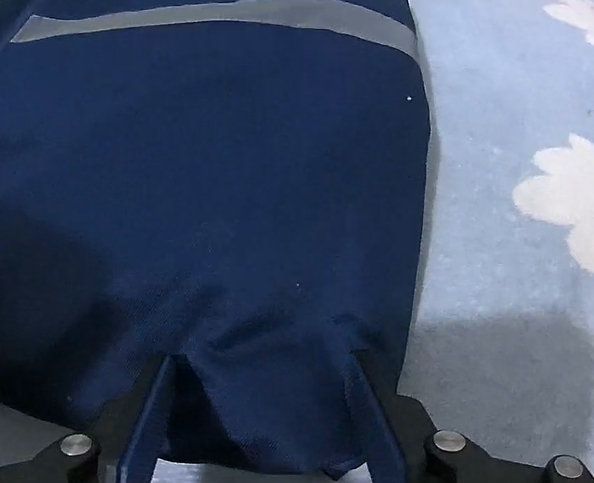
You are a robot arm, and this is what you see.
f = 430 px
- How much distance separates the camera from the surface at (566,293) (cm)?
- 17.9 cm
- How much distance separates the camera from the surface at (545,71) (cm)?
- 27.2 cm
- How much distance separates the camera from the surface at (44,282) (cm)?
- 13.5 cm
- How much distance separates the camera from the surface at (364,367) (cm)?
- 10.8 cm
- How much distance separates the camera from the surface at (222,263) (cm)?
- 14.0 cm
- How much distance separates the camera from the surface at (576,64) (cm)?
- 28.7 cm
